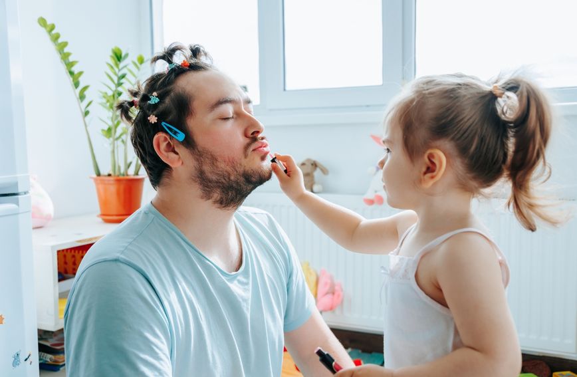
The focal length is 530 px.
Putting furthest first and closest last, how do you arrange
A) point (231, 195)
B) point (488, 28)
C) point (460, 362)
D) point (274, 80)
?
point (274, 80), point (488, 28), point (231, 195), point (460, 362)

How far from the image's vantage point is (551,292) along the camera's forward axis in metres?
1.91

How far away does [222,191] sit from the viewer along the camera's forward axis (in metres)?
1.06

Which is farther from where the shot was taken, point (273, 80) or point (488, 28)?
point (273, 80)

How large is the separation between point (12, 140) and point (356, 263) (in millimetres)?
1406

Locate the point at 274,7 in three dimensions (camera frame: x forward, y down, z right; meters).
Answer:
(2.47, -0.84, -0.06)

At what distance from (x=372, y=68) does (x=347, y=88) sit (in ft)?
0.46

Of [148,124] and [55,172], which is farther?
[55,172]

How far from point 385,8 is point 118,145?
1.36 metres

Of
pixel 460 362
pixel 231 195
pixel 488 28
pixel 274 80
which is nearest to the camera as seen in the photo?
pixel 460 362

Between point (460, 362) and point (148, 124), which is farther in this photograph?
point (148, 124)

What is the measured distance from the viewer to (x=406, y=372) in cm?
81

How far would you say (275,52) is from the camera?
8.19 ft

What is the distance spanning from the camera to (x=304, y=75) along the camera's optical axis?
8.22 feet

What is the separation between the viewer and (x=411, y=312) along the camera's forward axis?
91 cm

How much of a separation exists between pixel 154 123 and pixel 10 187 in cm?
40

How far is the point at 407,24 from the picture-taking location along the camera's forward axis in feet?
7.31

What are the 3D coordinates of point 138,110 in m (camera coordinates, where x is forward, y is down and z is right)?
(1.15, -0.17, -0.32)

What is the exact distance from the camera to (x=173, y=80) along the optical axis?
113 cm

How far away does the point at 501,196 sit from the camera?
1030 millimetres

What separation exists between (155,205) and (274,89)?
62.5 inches

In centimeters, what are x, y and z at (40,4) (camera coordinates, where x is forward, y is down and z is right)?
(218, -75, -101)

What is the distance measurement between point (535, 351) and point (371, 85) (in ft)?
4.09
